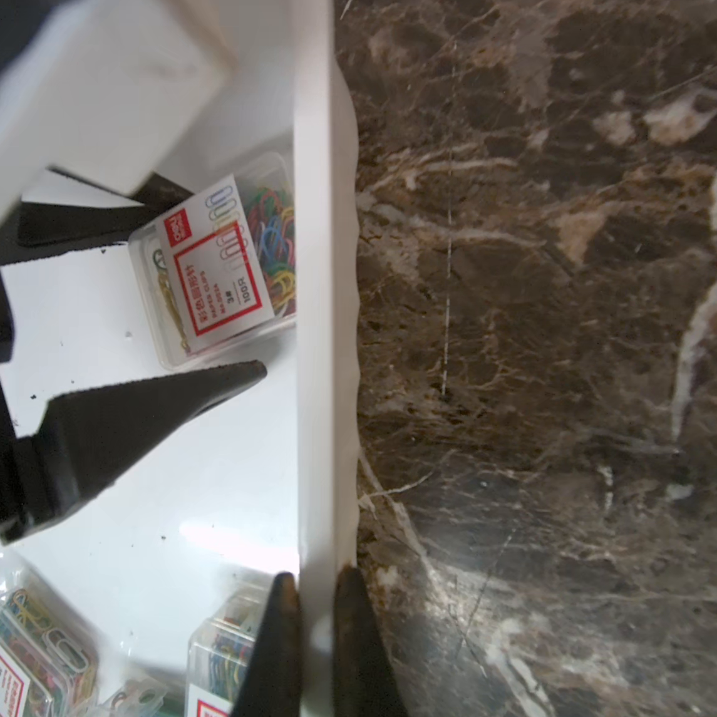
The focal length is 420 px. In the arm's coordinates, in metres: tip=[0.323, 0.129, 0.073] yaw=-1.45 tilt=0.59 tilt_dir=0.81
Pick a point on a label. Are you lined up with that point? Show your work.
Label: pixel (216, 278)
Spot straight below the gripper: (388, 504)
Gap right in the image ≈ -0.054 m
Gap up in the image ≈ 0.075 m
Image right, in the arm's axes = (cos(yaw), sin(yaw)) = (cos(-1.45), sin(-1.45)) = (0.121, -0.993)
Image up, in the arm's axes = (-sin(yaw), cos(yaw)) = (0.993, 0.121)
Move = gap right × image right + gap up × image up = -0.054 × (0.121, -0.993) + 0.075 × (0.993, 0.121) = (0.068, 0.063) m
Target = tip + move = (0.323, 0.129) + (0.068, 0.063) = (0.391, 0.192) m
Distance to move = √(0.068² + 0.063²) = 0.093 m
Lined up (within 0.02 m)? 0.093 ≥ 0.02, so no
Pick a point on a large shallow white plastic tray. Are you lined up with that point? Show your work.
Large shallow white plastic tray: pixel (238, 498)
Spot straight below the gripper: (388, 504)
Gap right in the image ≈ -0.061 m
Gap up in the image ≈ -0.005 m
Image right, in the arm's axes = (cos(yaw), sin(yaw)) = (cos(-1.45), sin(-1.45)) = (0.121, -0.993)
Image up, in the arm's axes = (-sin(yaw), cos(yaw)) = (0.993, 0.121)
Move = gap right × image right + gap up × image up = -0.061 × (0.121, -0.993) + (-0.005) × (0.993, 0.121) = (-0.012, 0.060) m
Target = tip + move = (0.323, 0.129) + (-0.012, 0.060) = (0.311, 0.189) m
Distance to move = √((-0.012)² + 0.060²) = 0.061 m
Lined up (within 0.02 m)? 0.061 ≥ 0.02, so no
